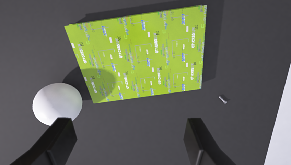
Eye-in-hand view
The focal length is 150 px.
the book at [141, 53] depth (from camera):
216 mm
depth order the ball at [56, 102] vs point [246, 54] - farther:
point [246, 54]
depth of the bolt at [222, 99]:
281 mm
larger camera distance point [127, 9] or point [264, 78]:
point [264, 78]
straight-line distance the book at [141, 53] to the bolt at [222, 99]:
184 mm
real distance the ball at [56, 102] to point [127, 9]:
160 mm
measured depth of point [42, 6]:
195 mm
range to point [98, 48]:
208 mm
